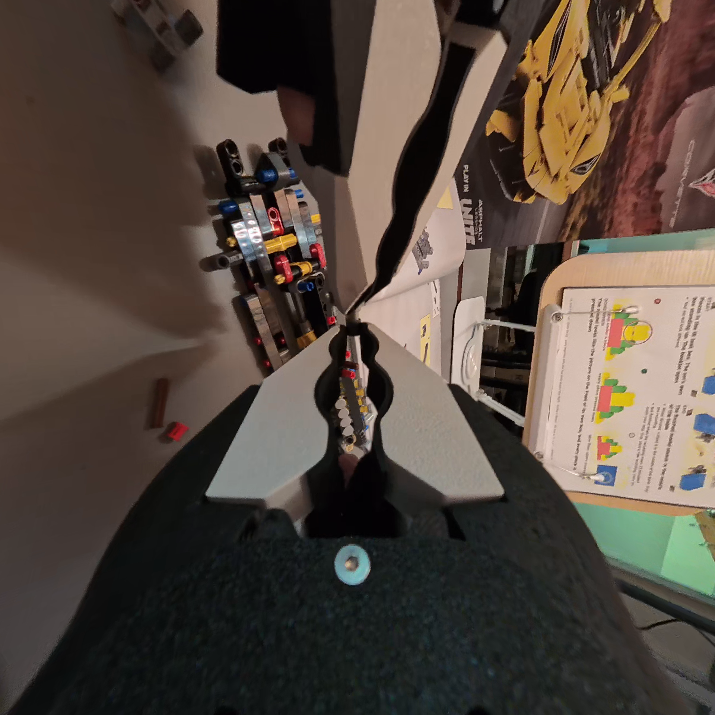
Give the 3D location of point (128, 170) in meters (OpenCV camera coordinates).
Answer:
(-0.097, -0.079, 0.127)

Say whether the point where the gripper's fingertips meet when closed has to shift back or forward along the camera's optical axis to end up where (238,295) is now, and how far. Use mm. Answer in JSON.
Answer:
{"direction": "forward", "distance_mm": 22}

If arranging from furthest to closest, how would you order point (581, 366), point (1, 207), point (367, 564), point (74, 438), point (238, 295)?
point (581, 366), point (238, 295), point (74, 438), point (1, 207), point (367, 564)

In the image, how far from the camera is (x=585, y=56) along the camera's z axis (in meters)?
0.281

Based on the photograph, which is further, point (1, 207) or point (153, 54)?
point (153, 54)

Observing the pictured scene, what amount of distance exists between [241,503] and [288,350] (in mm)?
144

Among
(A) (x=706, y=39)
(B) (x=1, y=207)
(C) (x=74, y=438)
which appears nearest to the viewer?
(B) (x=1, y=207)

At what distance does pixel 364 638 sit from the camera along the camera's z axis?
0.042 meters

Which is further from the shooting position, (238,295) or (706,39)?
(706,39)

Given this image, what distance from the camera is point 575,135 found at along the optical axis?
307 millimetres

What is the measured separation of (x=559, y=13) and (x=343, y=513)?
45.4 cm

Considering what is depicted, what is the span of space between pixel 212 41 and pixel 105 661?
225mm

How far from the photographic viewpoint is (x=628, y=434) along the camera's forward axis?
39.8cm

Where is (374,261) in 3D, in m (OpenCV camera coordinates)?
(0.007, -0.037, 0.116)

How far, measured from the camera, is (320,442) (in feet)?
0.249

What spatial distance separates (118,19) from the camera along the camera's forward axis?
11.8cm

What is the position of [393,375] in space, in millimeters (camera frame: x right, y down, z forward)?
(12, 6, 99)

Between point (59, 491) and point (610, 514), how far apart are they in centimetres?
478.8

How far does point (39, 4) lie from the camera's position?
0.102 metres

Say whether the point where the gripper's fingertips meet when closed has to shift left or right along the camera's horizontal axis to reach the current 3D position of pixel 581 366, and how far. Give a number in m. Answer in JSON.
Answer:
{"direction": "right", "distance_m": 0.293}

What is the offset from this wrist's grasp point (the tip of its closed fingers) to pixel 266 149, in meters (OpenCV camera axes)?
(-0.052, -0.107, 0.024)

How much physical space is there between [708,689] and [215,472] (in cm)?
585.6

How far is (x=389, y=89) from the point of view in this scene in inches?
2.99

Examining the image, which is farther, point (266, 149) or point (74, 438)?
point (266, 149)

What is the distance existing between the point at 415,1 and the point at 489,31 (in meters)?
0.039

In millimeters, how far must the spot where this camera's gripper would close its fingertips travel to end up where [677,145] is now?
364

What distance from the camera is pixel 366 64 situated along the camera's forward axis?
6.9cm
